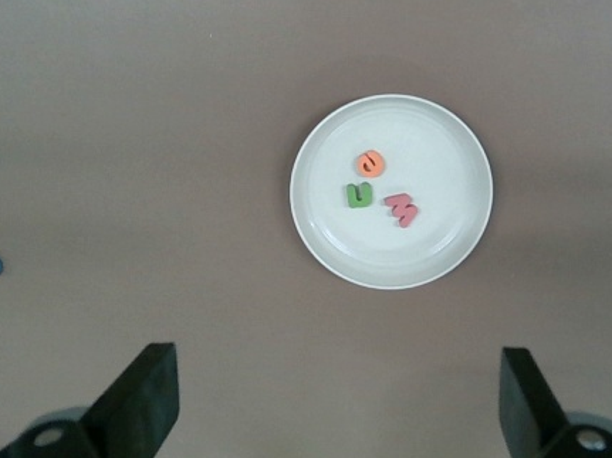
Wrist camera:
With respect to the fingers, the beige plate near (342, 241) is located on the left.
Only counting the approach direction, the beige plate near (342, 241) is forward of the fingertip plane by 39.8 cm.
